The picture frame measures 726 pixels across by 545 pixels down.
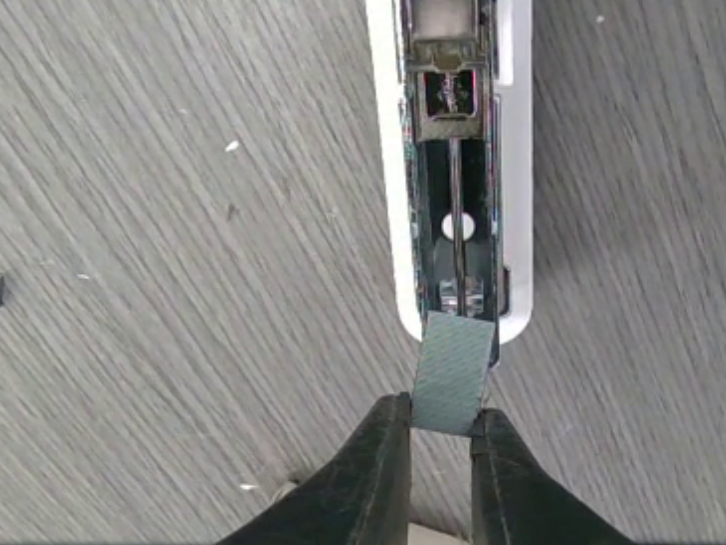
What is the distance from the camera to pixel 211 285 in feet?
0.606

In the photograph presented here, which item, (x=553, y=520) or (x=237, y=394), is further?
(x=237, y=394)

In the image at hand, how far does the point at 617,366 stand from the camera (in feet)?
0.593

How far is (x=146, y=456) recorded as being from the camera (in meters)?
0.212

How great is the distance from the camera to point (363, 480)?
0.328 ft

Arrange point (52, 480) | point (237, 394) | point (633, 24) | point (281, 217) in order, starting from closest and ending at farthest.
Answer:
point (633, 24)
point (281, 217)
point (237, 394)
point (52, 480)

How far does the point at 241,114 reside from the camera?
16.5 cm

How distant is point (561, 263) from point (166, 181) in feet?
0.288

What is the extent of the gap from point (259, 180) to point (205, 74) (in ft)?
0.077

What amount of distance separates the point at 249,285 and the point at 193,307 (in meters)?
0.015

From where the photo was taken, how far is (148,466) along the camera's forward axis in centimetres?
21.3

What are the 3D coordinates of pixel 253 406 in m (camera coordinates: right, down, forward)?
(-0.027, 0.034, 0.200)

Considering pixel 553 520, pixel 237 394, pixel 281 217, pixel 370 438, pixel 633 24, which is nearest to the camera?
pixel 553 520

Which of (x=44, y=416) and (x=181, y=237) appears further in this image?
(x=44, y=416)

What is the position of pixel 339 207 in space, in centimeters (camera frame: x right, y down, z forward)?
(-0.5, -1.4, 17.2)

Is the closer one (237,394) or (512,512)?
(512,512)

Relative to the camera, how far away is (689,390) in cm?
18.2

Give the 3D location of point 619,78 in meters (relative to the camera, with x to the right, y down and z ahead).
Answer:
(0.050, -0.038, 0.151)

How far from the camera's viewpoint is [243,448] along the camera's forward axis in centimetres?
20.7

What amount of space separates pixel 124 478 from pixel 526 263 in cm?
13.2

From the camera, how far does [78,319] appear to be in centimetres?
19.4

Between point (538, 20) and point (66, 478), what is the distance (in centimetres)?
16.9
